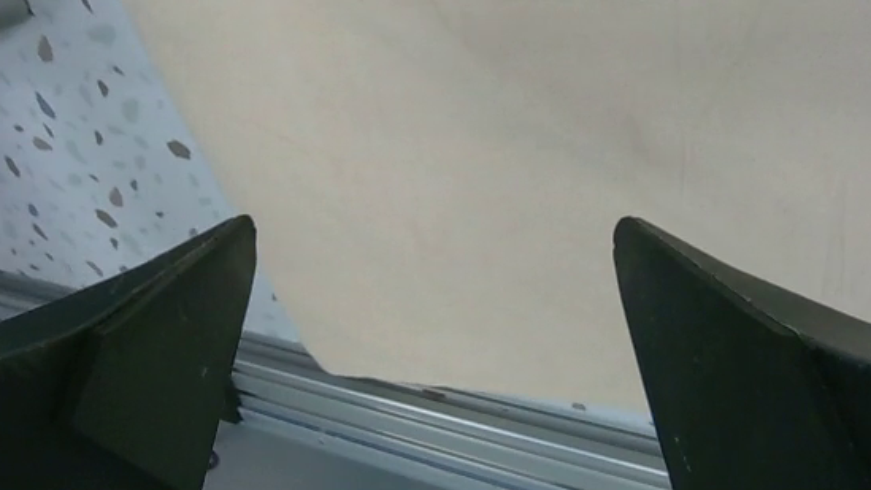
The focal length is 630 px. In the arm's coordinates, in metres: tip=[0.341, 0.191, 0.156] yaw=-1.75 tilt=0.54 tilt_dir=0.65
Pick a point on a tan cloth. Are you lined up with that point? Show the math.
Tan cloth: pixel (467, 15)
Where the gripper would land: (572, 43)
Gap right in the picture ≈ -0.047 m
Gap up in the picture ≈ 0.006 m
Picture right, in the arm's axes = (cos(yaw), sin(yaw)) = (cos(-1.75), sin(-1.75)) = (-0.178, -0.984)
Picture up, in the arm's axes = (-sin(yaw), cos(yaw)) = (0.984, -0.178)
Move = gap right × picture right + gap up × picture up = -0.047 × (-0.178, -0.984) + 0.006 × (0.984, -0.178) = (0.014, 0.045) m
New position = tip + move = (0.341, 0.191) + (0.014, 0.045) = (0.355, 0.236) m
Distance to move = √(0.014² + 0.045²) = 0.047 m
Lined up (within 0.02 m)? 0.047 ≥ 0.02, so no
